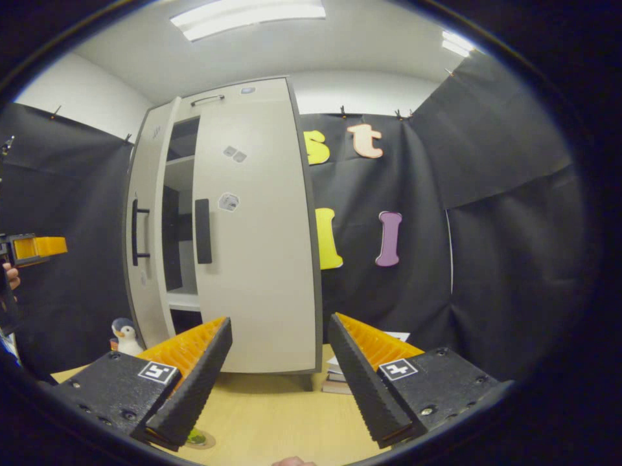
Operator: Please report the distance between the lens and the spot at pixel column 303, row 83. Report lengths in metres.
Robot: It's about 1.170 metres away.
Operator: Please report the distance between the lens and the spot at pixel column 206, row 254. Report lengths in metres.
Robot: It's about 0.390 metres away.
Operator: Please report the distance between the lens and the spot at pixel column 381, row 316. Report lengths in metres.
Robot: It's about 0.969 metres away.
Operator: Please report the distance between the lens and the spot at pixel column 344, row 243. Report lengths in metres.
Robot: It's about 0.923 metres away.
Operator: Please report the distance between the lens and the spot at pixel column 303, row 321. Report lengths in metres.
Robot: It's about 0.424 metres away.
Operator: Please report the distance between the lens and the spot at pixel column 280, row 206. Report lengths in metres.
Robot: It's about 0.433 metres away.
